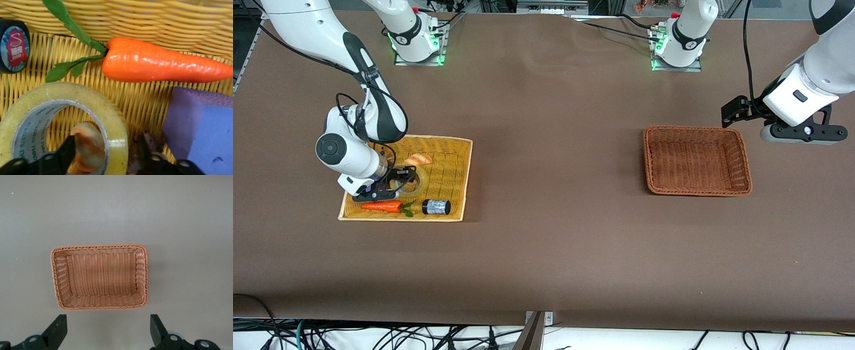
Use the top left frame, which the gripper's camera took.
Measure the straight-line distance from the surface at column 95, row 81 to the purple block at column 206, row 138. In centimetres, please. 12.1 centimetres
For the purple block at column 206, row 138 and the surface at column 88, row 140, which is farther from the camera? the surface at column 88, row 140
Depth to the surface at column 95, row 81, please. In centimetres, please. 17.1 centimetres
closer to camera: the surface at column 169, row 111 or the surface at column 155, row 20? the surface at column 155, row 20
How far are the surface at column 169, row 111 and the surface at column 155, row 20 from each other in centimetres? 9.9 centimetres
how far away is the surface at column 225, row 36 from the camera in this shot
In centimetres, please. 13.0 centimetres
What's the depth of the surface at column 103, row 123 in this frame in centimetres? 11.5 centimetres
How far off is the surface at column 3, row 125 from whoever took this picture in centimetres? 12.1 centimetres
